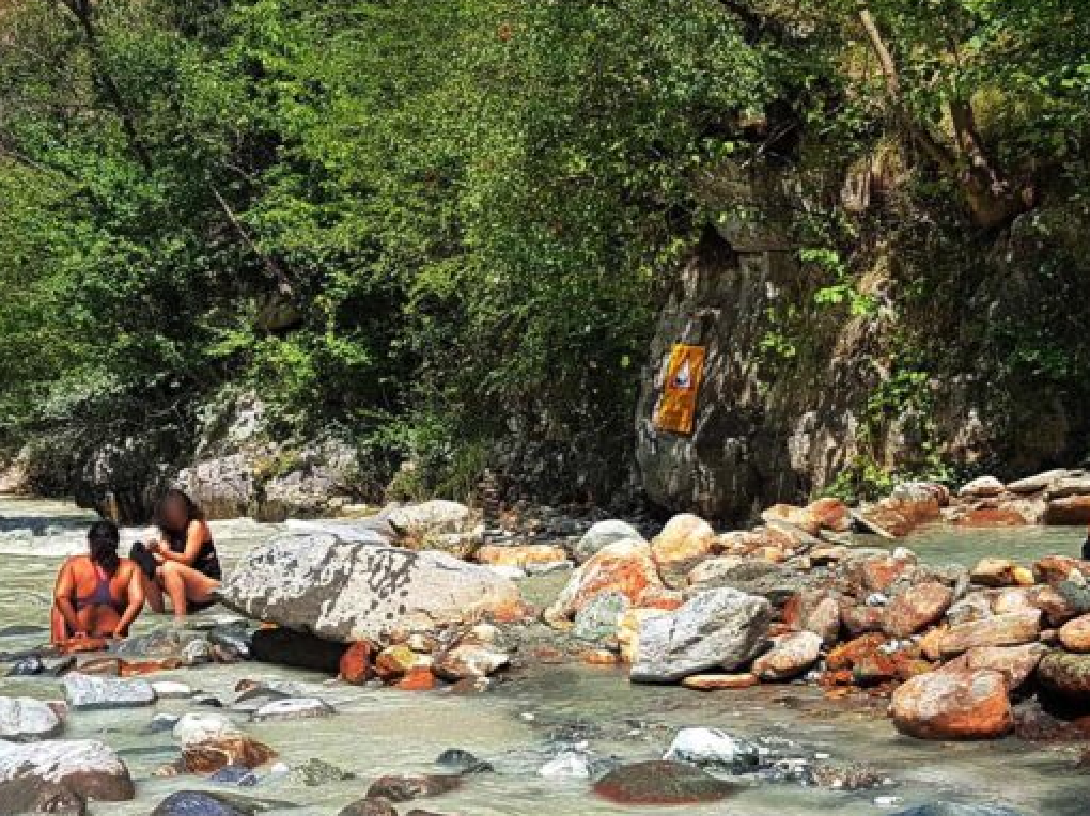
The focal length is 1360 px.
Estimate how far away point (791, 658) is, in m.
6.910
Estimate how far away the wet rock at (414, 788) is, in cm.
481.2
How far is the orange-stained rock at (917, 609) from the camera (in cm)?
693.8
